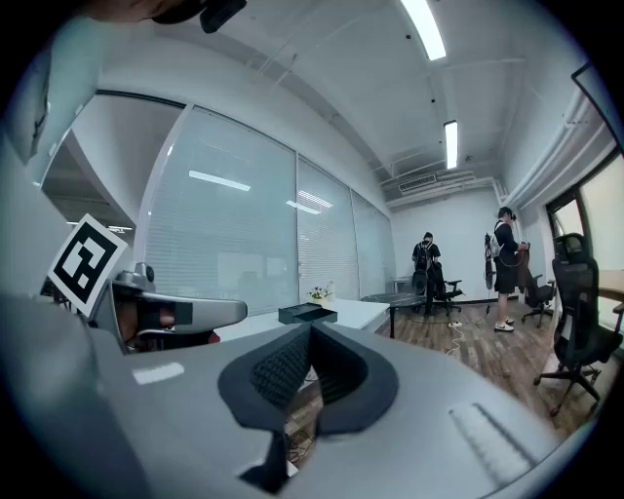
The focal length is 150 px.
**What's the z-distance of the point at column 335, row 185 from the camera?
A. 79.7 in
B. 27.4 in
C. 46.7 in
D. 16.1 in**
A

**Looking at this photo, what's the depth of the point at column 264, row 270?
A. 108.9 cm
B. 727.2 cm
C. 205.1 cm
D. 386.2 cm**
A

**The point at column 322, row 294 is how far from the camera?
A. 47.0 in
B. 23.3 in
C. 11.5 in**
A

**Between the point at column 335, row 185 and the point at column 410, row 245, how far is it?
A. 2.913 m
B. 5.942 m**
A

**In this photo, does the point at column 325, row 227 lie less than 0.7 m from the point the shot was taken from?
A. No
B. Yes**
A

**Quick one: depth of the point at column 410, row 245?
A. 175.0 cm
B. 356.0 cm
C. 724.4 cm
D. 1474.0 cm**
B

